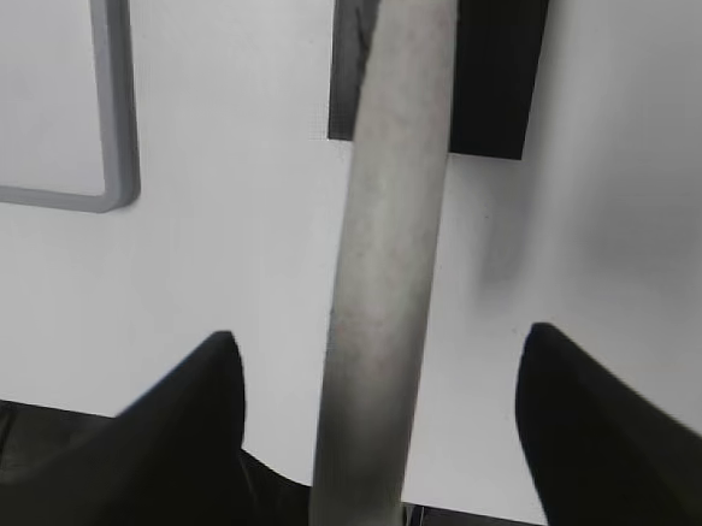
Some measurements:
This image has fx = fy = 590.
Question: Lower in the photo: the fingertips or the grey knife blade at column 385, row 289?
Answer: The fingertips

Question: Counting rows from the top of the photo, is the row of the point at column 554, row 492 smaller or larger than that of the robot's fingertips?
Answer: Larger

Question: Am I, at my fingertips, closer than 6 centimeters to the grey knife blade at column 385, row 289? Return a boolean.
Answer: True

